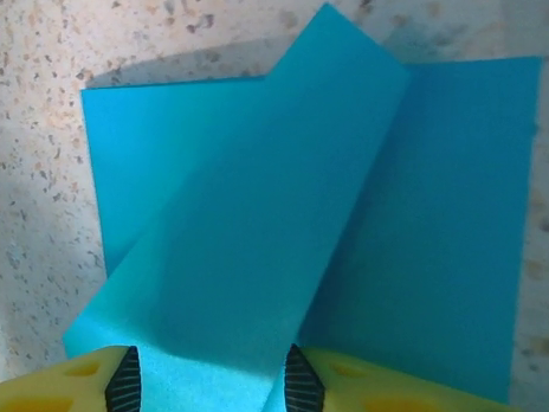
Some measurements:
How far sideways must you move the gripper to be aligned with the paper seen at (230, 180) (cm)? Format: JSON Use signs: + is left.
Answer:
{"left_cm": -0.3}
Along the tool's pointing axis, how far past the tip is the paper seen at (230, 180) (cm)? Format: JSON
Answer:
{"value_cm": 1.3}
